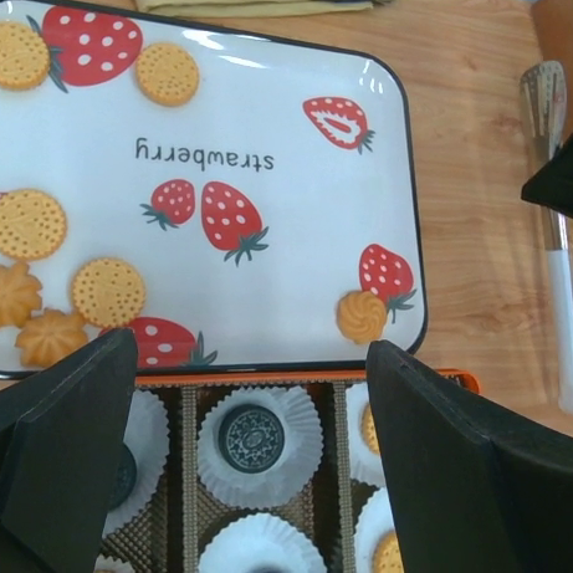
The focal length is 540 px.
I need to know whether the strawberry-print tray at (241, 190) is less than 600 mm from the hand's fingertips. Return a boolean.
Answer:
true
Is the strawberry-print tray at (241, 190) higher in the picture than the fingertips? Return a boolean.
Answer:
true
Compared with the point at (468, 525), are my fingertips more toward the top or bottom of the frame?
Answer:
top
